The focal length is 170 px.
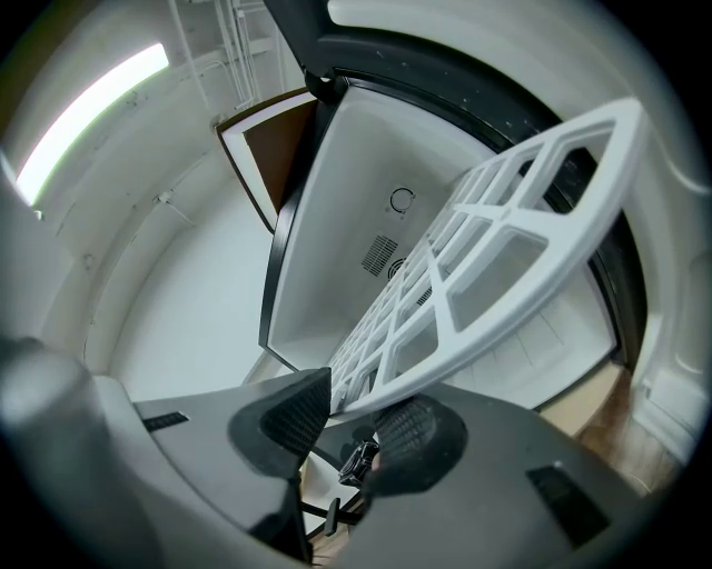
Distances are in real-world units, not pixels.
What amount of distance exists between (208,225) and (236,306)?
0.98 m

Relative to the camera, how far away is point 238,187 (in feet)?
4.99

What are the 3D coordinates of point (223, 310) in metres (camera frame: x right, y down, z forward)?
(-1.058, 0.208, 1.150)

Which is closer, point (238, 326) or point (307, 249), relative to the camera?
point (307, 249)

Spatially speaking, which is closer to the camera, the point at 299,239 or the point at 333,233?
the point at 299,239

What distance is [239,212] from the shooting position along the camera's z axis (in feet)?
4.67

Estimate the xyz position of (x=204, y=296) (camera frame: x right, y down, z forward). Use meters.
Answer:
(-1.283, 0.096, 1.156)

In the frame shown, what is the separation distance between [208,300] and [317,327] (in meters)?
1.39

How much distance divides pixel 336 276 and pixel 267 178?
0.998 ft

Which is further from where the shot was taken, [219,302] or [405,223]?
[219,302]

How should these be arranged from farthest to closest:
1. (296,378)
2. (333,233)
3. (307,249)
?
(333,233)
(307,249)
(296,378)

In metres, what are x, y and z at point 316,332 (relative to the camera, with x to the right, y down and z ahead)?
(-0.083, 0.105, 0.356)

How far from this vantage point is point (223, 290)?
3.925 ft

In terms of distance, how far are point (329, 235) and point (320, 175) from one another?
105 mm

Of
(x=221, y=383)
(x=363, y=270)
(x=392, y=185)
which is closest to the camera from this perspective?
(x=392, y=185)

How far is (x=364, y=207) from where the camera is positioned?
0.944 ft

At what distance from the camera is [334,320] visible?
0.41m

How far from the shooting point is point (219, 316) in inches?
44.57

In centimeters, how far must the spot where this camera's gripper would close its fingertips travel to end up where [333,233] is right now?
18.6

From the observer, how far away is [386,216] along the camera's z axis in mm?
314

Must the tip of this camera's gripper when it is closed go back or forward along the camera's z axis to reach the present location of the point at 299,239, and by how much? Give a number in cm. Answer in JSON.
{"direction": "forward", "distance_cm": 6.3}

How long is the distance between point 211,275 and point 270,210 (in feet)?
5.14

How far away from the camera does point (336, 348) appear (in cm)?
34.8

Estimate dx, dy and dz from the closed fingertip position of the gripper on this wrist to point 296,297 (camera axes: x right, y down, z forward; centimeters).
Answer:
(-8.3, -3.4, 14.7)

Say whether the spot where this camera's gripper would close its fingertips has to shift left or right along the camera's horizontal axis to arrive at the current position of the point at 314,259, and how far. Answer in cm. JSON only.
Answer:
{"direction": "left", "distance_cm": 5.0}

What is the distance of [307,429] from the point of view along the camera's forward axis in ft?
0.25

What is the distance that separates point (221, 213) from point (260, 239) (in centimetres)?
63.1
